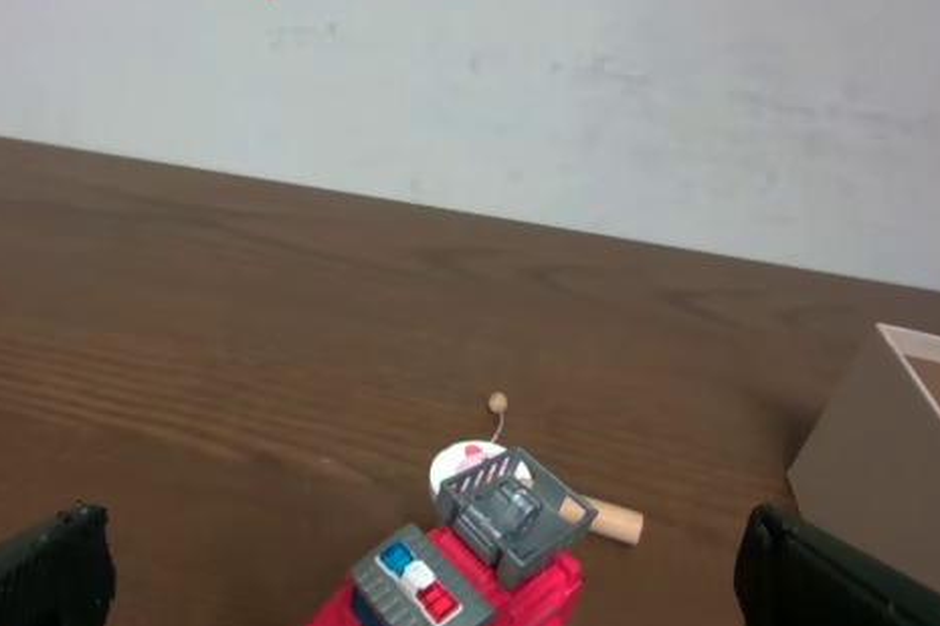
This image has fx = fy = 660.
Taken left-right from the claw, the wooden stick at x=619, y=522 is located 95 millimetres right.
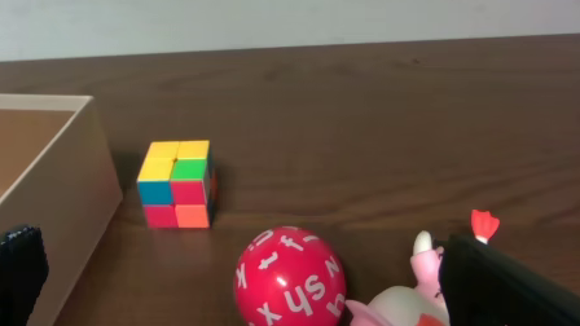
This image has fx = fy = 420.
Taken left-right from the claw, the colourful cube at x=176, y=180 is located 45 millimetres left.
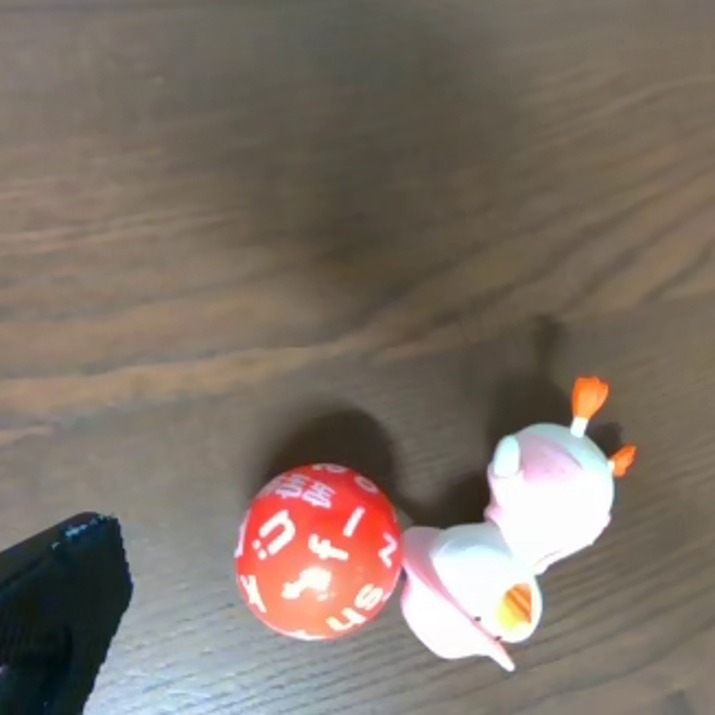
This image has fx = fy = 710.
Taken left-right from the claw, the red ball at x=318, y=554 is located 47 millimetres left.
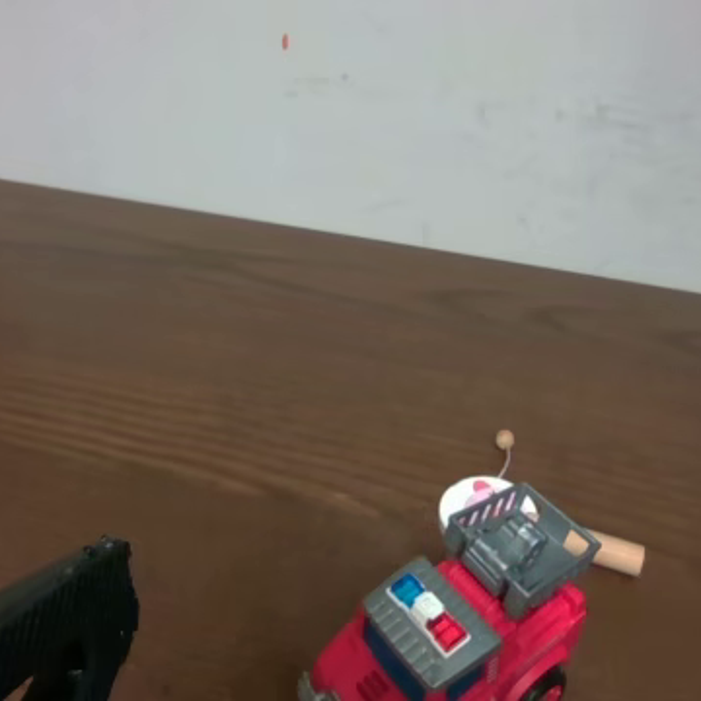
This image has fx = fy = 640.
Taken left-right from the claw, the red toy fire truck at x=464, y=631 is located 12 millimetres right.
